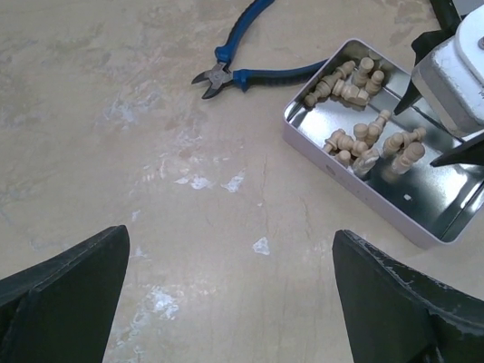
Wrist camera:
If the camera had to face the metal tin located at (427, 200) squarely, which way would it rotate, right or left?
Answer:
right
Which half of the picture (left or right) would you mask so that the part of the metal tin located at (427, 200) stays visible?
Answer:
left
